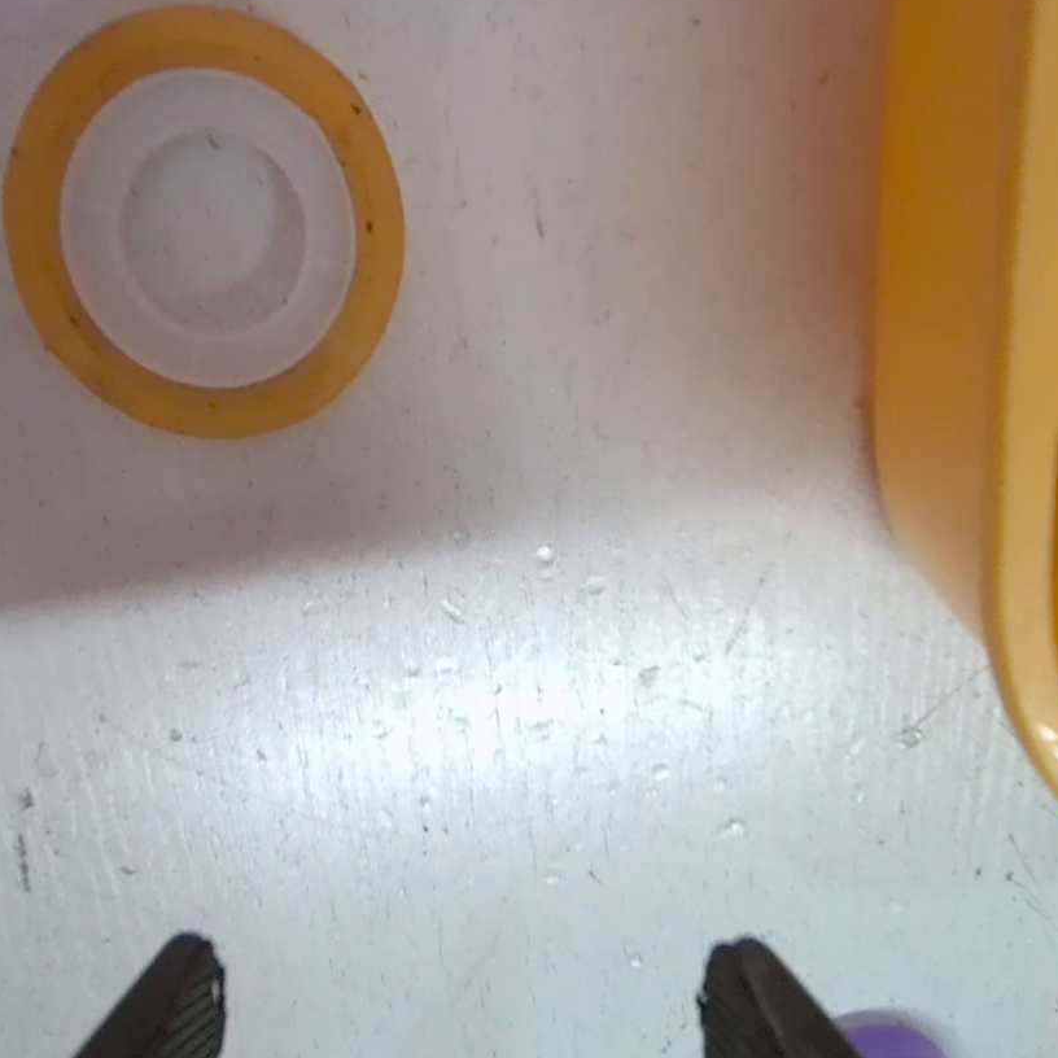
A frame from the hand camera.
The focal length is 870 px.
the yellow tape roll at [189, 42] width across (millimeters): 53
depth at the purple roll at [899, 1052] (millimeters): 183
